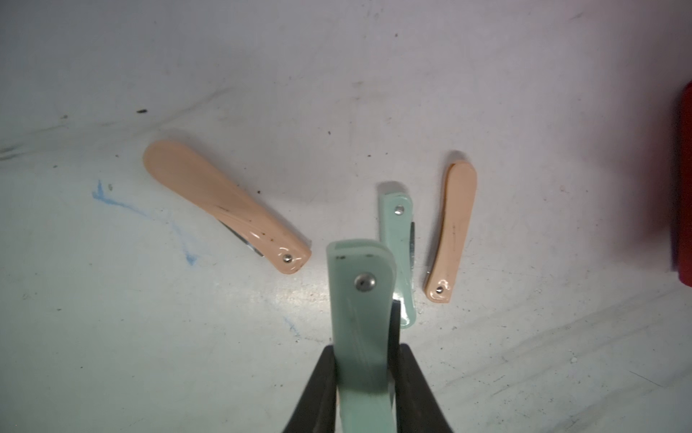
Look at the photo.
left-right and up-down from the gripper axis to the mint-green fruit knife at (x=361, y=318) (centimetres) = right: 0.2, up: 2.7
